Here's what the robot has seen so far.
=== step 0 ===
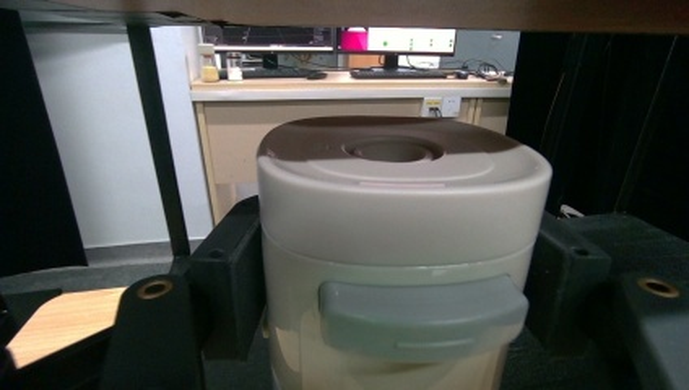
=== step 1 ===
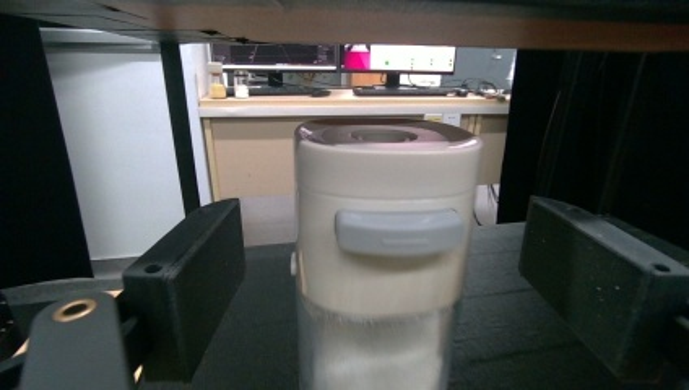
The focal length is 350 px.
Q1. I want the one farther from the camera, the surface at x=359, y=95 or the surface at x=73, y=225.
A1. surface at x=359, y=95

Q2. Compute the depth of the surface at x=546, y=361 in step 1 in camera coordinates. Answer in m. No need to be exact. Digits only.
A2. 0.37

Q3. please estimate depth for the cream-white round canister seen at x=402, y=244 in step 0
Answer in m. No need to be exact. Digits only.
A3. 0.06

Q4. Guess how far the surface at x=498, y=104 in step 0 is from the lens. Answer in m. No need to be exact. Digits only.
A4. 1.60

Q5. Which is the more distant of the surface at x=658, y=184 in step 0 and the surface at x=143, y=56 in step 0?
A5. surface at x=658, y=184 in step 0

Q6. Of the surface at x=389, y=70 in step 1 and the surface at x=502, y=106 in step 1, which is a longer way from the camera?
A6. surface at x=389, y=70 in step 1

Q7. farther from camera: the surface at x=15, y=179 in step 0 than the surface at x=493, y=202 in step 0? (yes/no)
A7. yes

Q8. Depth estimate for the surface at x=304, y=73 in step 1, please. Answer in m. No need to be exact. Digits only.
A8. 1.78

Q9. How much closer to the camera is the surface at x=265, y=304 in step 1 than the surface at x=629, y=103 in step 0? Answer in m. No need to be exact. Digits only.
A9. 0.83

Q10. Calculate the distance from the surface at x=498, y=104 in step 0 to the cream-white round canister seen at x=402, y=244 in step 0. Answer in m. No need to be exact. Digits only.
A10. 1.74

